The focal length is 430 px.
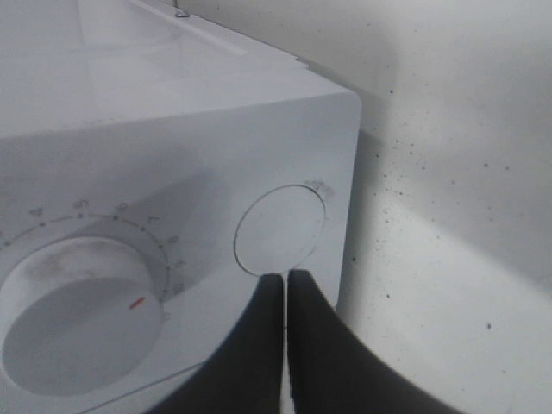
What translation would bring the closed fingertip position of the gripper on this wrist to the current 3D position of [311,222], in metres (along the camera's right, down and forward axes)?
(0.012, -0.021, 0.025)

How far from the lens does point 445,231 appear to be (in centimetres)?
13.7

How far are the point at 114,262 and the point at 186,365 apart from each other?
5.8cm

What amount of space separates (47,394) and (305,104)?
0.103 m

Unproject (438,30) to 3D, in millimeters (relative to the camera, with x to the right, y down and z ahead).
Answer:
(49, -48, 131)

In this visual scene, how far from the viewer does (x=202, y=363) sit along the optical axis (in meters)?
0.147

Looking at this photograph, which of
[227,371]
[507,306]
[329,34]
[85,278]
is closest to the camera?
[227,371]

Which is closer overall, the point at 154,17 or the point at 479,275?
the point at 479,275

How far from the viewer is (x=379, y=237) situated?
16.6 centimetres

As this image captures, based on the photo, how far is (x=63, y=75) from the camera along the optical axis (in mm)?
130

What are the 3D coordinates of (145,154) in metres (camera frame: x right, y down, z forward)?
(-0.032, -0.009, 0.106)

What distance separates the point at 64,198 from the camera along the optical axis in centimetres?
9.9

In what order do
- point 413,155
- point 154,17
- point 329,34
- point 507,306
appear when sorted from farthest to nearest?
point 154,17, point 329,34, point 413,155, point 507,306

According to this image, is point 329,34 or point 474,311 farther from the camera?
point 329,34

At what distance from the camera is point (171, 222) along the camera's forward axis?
0.376 ft

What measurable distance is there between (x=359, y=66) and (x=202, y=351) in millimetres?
118

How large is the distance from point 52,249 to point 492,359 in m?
0.123

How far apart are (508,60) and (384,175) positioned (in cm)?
5.8

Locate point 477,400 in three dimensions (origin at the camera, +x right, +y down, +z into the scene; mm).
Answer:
(62, 64, 134)

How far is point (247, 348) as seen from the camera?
0.258 ft

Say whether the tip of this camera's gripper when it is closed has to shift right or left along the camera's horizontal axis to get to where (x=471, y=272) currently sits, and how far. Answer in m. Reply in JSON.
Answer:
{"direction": "right", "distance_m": 0.058}

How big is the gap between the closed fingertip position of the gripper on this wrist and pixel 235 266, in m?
0.019

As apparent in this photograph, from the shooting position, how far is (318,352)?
7.8 cm

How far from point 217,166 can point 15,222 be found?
49mm

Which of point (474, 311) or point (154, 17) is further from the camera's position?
point (154, 17)

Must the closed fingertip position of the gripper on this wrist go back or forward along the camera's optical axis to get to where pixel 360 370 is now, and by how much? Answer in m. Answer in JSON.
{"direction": "back", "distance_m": 0.047}

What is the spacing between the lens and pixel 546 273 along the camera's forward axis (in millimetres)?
110
